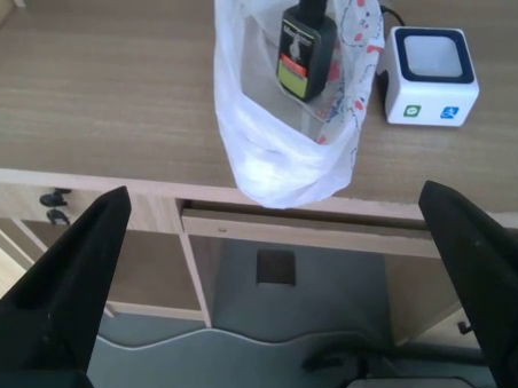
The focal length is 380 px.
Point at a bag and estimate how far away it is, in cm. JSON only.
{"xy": [279, 155], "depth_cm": 33.3}
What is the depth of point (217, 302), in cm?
108.0
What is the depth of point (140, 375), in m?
0.97
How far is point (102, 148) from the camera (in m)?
0.45
